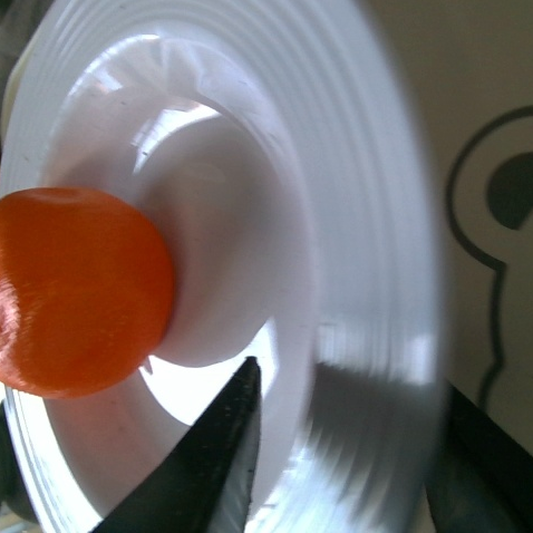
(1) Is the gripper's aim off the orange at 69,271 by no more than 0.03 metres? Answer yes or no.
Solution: No.
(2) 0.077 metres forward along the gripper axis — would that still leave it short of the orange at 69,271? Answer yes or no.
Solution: No.
